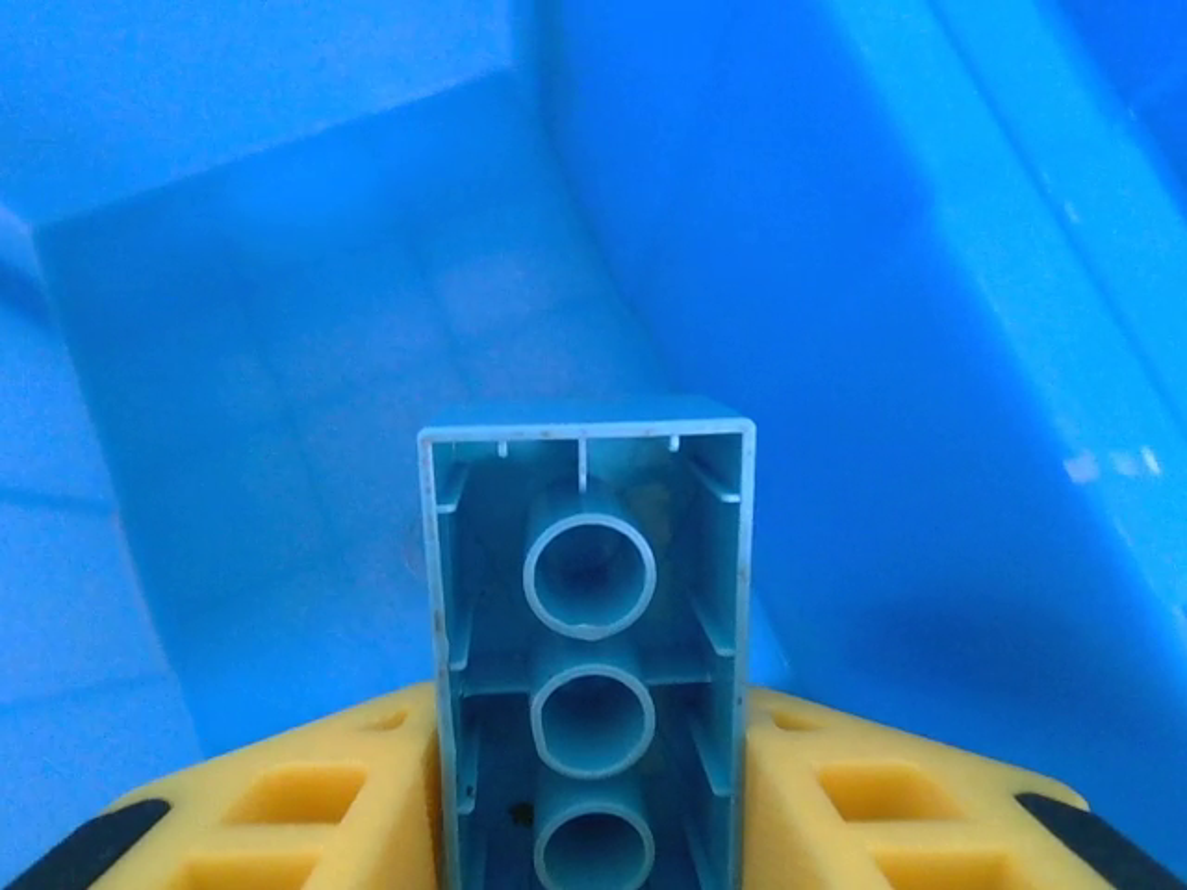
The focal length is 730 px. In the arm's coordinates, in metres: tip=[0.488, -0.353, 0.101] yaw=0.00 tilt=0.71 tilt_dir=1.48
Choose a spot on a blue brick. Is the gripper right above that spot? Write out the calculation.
Blue brick: pixel (590, 612)
Where the gripper would land: (589, 722)
Gap right in the picture ≈ -0.002 m
Gap up in the picture ≈ 0.013 m
Picture right, in the arm's axes = (cos(yaw), sin(yaw)) = (cos(0.00), sin(0.00)) = (1.000, 0.000)
Picture up, in the arm's axes = (-sin(yaw), cos(yaw)) = (0.000, 1.000)
Move = gap right × picture right + gap up × picture up = -0.002 × (1.000, 0.000) + 0.013 × (0.000, 1.000) = (-0.002, 0.013) m
Target = tip + move = (0.488, -0.353) + (-0.002, 0.013) = (0.486, -0.340) m
Length of the move = √((-0.002)² + 0.013²) = 0.013 m
Lined up (within 0.02 m)? 0.013 < 0.02, so yes
